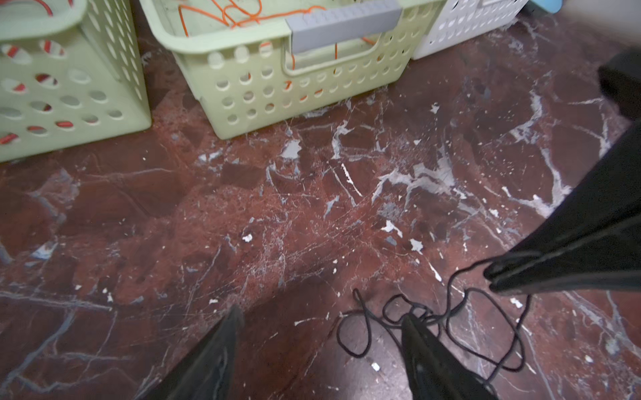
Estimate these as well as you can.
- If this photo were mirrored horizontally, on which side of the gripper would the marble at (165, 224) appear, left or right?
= right
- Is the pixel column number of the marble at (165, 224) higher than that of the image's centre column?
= no
